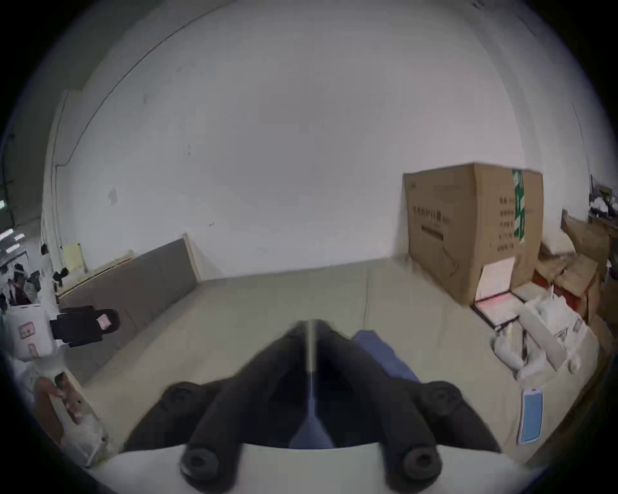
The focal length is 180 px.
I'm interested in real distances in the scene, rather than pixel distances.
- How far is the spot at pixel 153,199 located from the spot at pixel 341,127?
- 1.517 metres.
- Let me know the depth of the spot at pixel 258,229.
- 1.112 metres.
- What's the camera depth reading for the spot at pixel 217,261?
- 1.201 metres.
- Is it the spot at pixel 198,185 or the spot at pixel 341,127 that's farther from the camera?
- The spot at pixel 198,185.
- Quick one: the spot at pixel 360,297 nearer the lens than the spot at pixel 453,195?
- No.
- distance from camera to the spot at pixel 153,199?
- 1.112 metres.
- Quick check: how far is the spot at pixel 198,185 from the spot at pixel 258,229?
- 0.546 metres.
